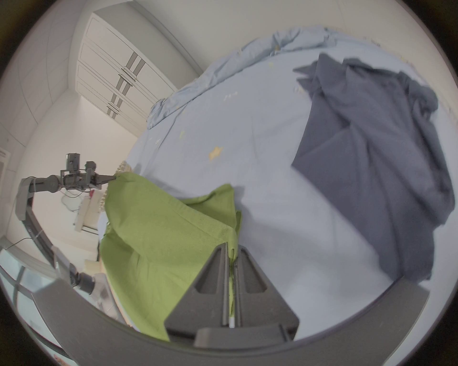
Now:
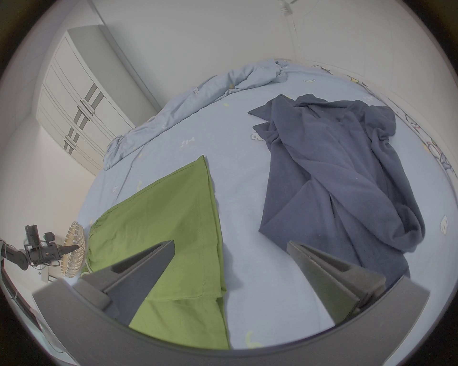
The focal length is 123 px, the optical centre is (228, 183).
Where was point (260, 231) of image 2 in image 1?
[292, 165]
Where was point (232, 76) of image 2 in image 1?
[277, 37]
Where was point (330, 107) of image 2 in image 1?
[375, 73]
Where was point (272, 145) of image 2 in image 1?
[314, 95]
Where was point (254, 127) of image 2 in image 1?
[297, 81]
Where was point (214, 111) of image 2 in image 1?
[258, 70]
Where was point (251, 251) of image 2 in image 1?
[280, 183]
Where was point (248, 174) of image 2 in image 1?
[288, 119]
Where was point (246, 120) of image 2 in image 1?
[290, 76]
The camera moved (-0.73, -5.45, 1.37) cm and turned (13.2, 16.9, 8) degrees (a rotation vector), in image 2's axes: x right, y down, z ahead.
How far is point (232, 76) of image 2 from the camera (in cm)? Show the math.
Same point in image 1: (277, 37)
Lens distortion: too large to triangulate
Depth: about 47.5 cm
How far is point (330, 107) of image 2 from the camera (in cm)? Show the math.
Same point in image 1: (375, 73)
Lens distortion: too large to triangulate
Depth: about 20.1 cm
